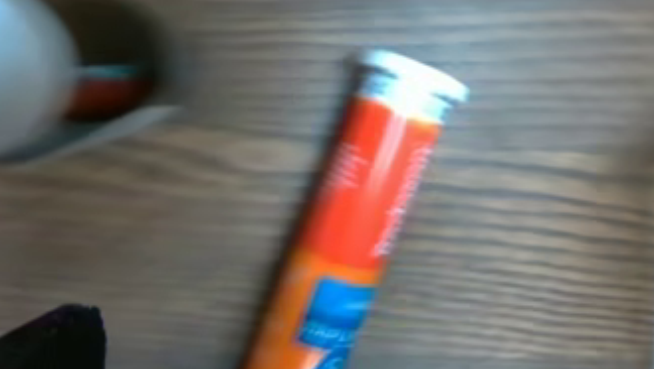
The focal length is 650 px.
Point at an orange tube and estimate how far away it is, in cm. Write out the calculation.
Location: (409, 94)
Endpoints: (292, 256), (373, 287)
Apparent size = √((373 − 292)² + (287 − 256)²) = 87 px
True size ≈ 2.6 cm
Distance = focal length × true size / apparent size = 650 × 2.6 / 87 = 19.4 cm
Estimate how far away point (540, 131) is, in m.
0.23
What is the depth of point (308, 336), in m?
0.18
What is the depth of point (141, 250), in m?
0.20
